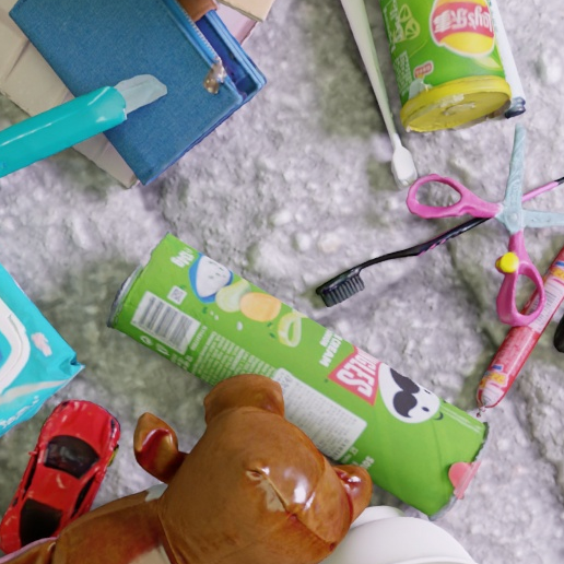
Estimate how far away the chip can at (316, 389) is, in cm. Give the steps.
Opposite edges: (131, 274), (470, 479)
True size across the line of sight ≈ 24.3 cm
Size in the image = √((470 - 131)² + (479 - 274)²) = 396 px
Focal length ≈ 1000 px
Distance from the camera = focal length · true size / size in the image = 1000 · 24.3 / 396 = 61.4 cm
